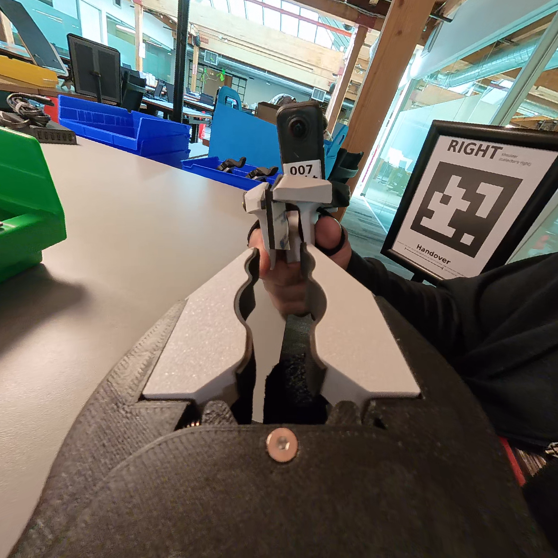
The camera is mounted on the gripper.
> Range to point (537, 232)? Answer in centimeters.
165
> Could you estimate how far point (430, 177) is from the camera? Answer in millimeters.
540
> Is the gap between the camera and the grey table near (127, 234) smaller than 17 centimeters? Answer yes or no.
no
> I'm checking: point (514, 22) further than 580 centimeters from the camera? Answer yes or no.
no
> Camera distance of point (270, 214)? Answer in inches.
6
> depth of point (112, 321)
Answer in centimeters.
20
